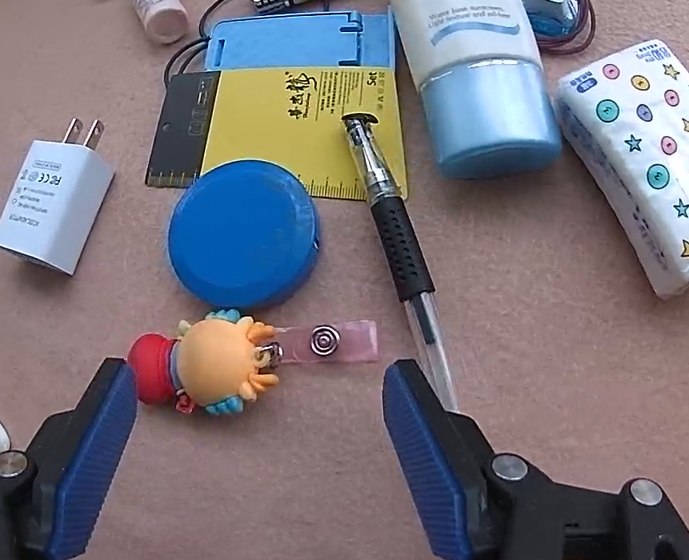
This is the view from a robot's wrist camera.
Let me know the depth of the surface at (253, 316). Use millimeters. From the lens, the surface at (253, 316) is about 146 millimeters away.
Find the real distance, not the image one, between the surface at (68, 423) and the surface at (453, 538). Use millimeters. Straight-line distance, the surface at (68, 423) to the surface at (453, 538): 70 millimeters.
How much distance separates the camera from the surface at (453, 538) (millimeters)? Looking through the camera, the surface at (453, 538) is about 70 millimeters away.
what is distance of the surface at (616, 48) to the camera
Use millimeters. From the viewpoint of this photo, the surface at (616, 48) is 156 millimeters away.
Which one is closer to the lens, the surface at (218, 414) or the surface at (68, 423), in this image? Of the surface at (218, 414) and the surface at (68, 423), the camera is closer to the surface at (68, 423).
